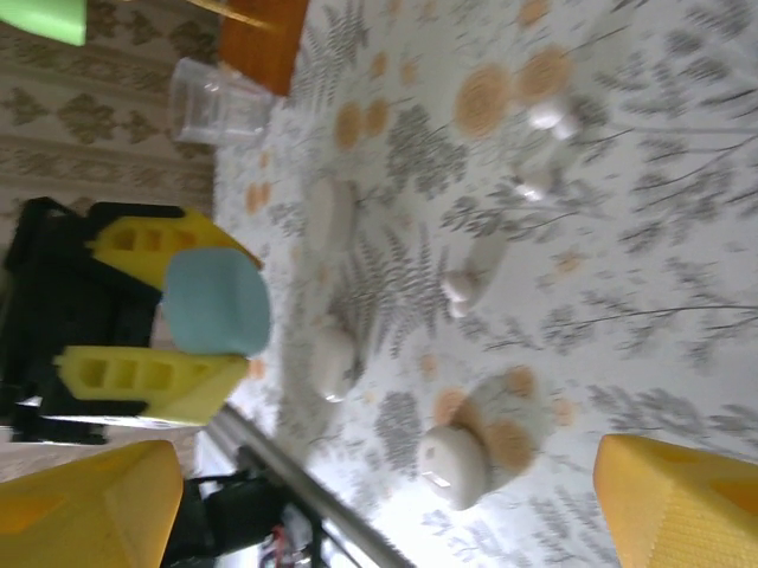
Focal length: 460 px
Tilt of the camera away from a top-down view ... 53 degrees
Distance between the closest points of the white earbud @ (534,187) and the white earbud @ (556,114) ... 1.6 centimetres
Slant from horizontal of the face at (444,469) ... 3 degrees
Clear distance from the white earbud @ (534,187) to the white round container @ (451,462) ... 13.5 centimetres
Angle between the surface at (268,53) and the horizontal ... 1 degree
